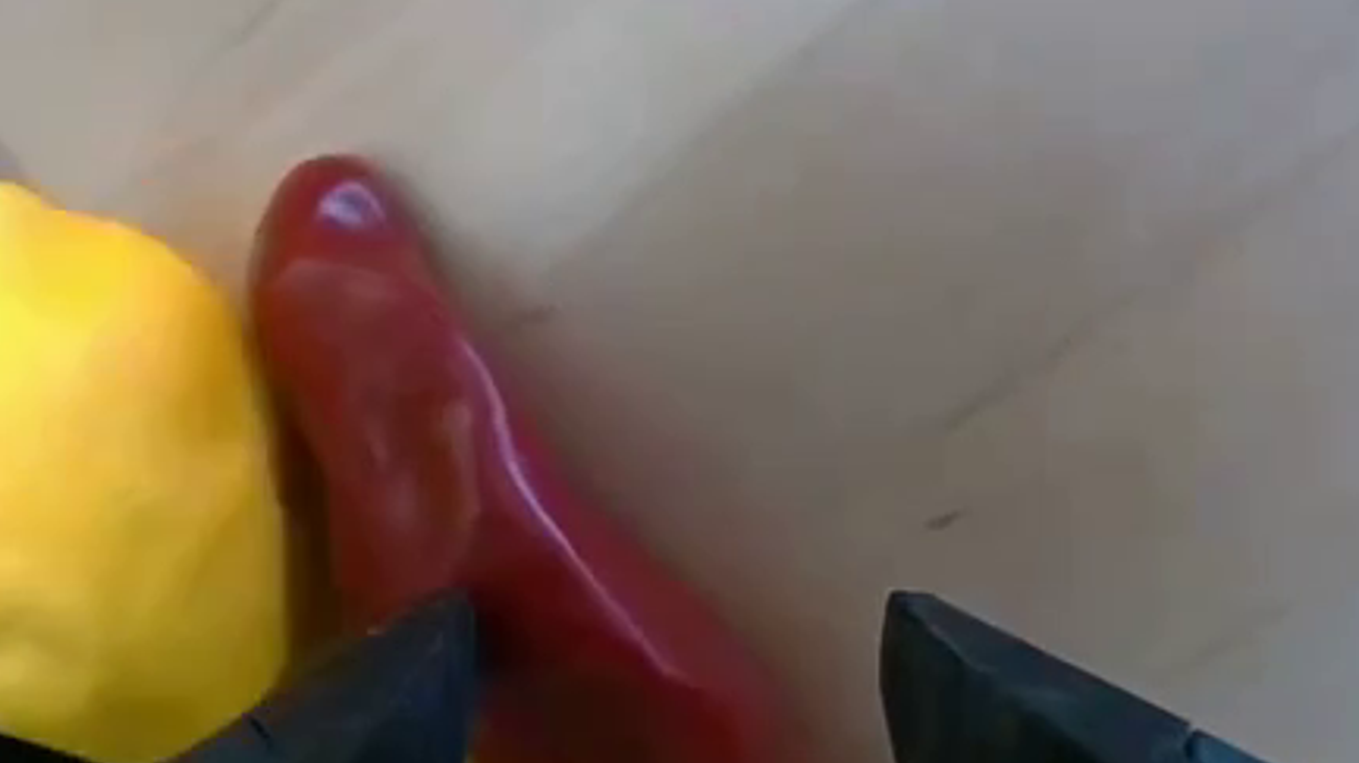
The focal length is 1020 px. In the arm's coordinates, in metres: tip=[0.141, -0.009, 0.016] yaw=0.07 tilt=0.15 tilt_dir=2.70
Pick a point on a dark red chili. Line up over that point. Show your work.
Dark red chili: pixel (516, 591)
Spot straight below the gripper: (651, 597)
Offset right in the picture ~ -0.016 m
Offset up in the picture ~ 0.001 m
Picture right, in the arm's axes = (cos(yaw), sin(yaw)) = (cos(0.07), sin(0.07)) = (0.998, 0.070)
Picture up, in the arm's axes = (-sin(yaw), cos(yaw)) = (-0.070, 0.998)
Move = offset right * picture right + offset up * picture up = -0.016 * (0.998, 0.070) + 0.001 * (-0.070, 0.998) = (-0.016, 0.000) m
Goal = tip + move = (0.141, -0.009) + (-0.016, 0.000) = (0.125, -0.009) m
Length of the move = sqrt((-0.016)**2 + 0.000**2) = 0.016 m
Lined up to begin with (within 0.02 m)? 0.016 < 0.02, so yes
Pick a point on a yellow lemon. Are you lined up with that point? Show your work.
Yellow lemon: pixel (58, 481)
Spot straight below the gripper: (651, 597)
Offset right in the picture ~ -0.063 m
Offset up in the picture ~ 0.016 m
Picture right, in the arm's axes = (cos(yaw), sin(yaw)) = (cos(0.07), sin(0.07)) = (0.998, 0.070)
Picture up, in the arm's axes = (-sin(yaw), cos(yaw)) = (-0.070, 0.998)
Move = offset right * picture right + offset up * picture up = -0.063 * (0.998, 0.070) + 0.016 * (-0.070, 0.998) = (-0.064, 0.012) m
Goal = tip + move = (0.141, -0.009) + (-0.064, 0.012) = (0.077, 0.003) m
Length of the move = sqrt((-0.064)**2 + 0.012**2) = 0.065 m
Lined up (within 0.02 m)? 0.065 >= 0.02, so no
